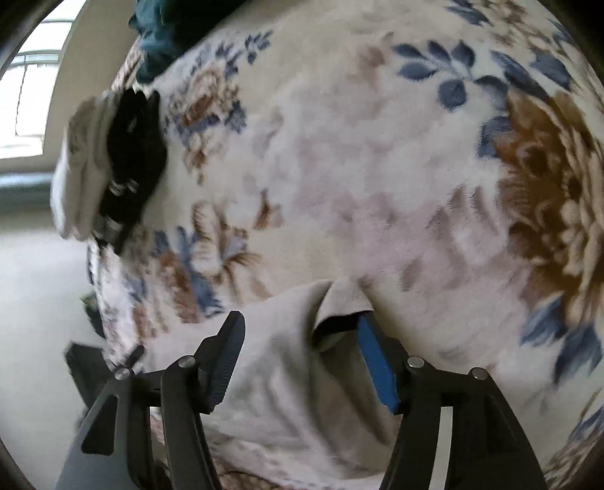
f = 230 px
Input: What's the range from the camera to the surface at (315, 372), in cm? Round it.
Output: 15 centimeters
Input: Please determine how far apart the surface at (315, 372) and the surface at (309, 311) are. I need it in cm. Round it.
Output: 5 centimeters
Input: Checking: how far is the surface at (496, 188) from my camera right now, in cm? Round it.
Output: 10 centimeters
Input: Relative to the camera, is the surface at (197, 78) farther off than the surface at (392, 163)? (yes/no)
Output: yes
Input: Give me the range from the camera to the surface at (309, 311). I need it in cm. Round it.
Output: 15 centimeters
